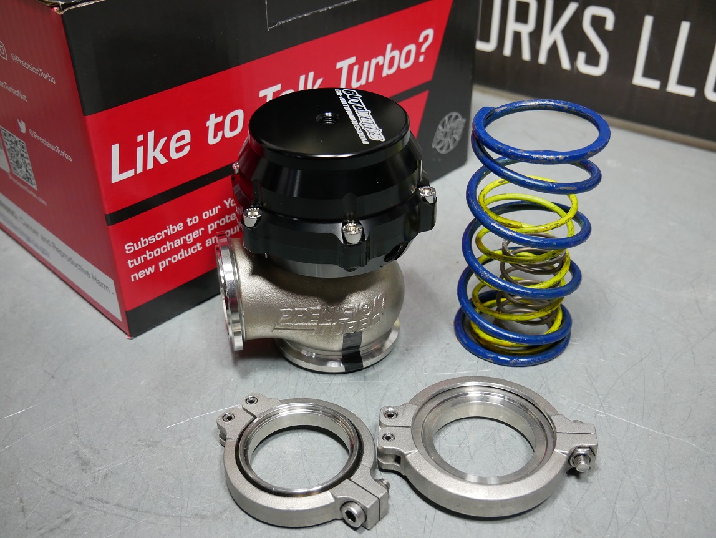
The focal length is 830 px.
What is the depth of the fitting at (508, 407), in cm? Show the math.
Opposite edges: (378, 421), (594, 464)
Real size ≈ 9.7 cm
Apparent size = sqrt((594 - 378)^2 + (464 - 421)^2) = 220 px
Distance = focal length * real size / apparent size = 830 * 9.7 / 220 = 36.6 cm
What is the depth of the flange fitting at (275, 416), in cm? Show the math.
Opposite edges: (226, 481), (387, 482)
Real size ≈ 7.0 cm
Apparent size = sqrt((387 - 226)^2 + (482 - 481)^2) = 161 px
Distance = focal length * real size / apparent size = 830 * 7.0 / 161 = 36.1 cm
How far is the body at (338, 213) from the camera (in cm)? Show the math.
Opposite edges: (324, 87), (324, 372)
Real size ≈ 13.9 cm
Apparent size = 372 - 87 = 285 px
Distance = focal length * real size / apparent size = 830 * 13.9 / 285 = 40.5 cm
